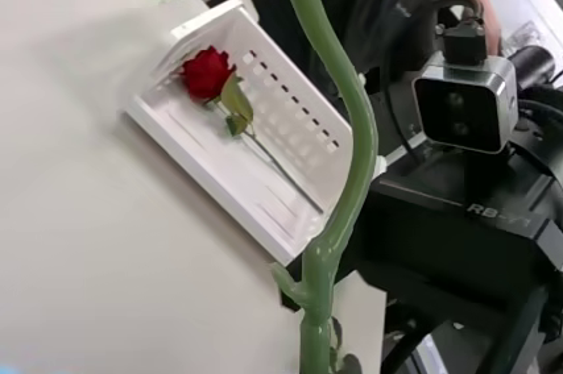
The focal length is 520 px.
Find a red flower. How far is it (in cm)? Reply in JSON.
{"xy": [205, 77], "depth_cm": 71.7}
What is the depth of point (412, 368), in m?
2.161
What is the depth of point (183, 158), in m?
0.614
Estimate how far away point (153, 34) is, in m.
0.773
